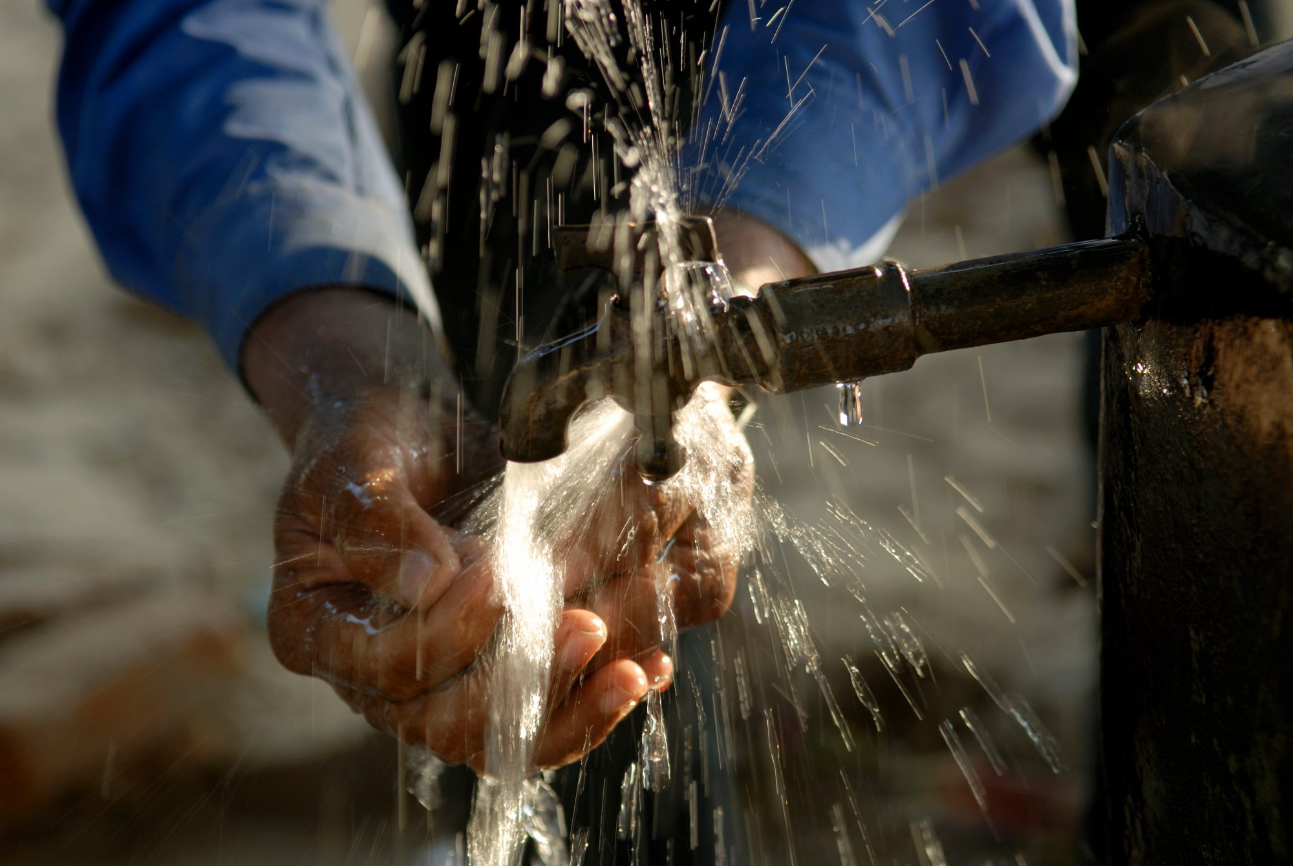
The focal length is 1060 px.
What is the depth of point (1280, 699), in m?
0.279
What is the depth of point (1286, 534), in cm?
27.4
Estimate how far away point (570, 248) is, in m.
0.357
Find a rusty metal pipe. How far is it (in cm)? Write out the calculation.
Pixel: (816, 335)
Edge pixels: (500, 412), (1147, 262)
Span in pixels = √((1147 - 500)² + (412 - 262)²) = 664 px
Actual span ≈ 20.5 cm
Distance = focal length × actual span / span in pixels = 1060 × 20.5 / 664 = 32.7 cm
